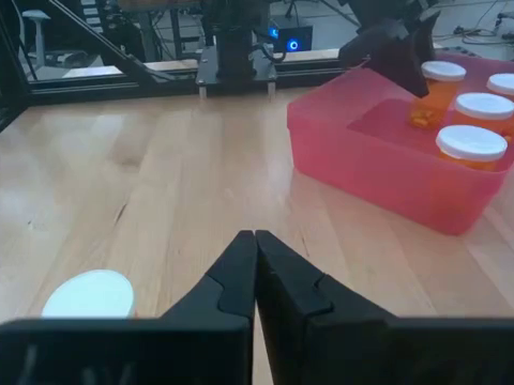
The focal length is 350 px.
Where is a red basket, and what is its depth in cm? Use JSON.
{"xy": [359, 149], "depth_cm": 29.7}
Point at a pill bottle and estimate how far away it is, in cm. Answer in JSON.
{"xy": [444, 74], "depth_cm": 38.0}
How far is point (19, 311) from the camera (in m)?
0.249
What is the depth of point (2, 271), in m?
0.282
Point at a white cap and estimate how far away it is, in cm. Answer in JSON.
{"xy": [471, 143], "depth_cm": 26.2}
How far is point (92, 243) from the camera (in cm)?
30.2
